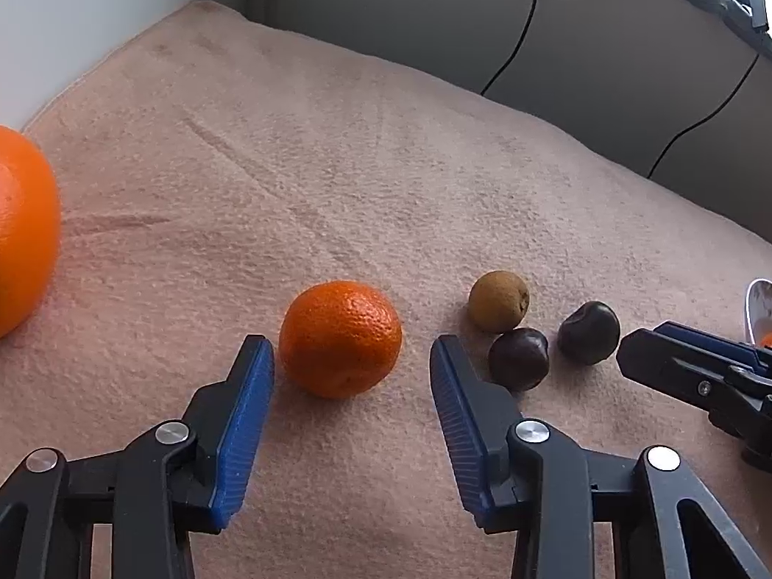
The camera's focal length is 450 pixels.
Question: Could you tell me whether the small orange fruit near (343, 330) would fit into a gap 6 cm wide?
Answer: yes

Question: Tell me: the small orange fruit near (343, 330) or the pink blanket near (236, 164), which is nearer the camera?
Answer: the small orange fruit

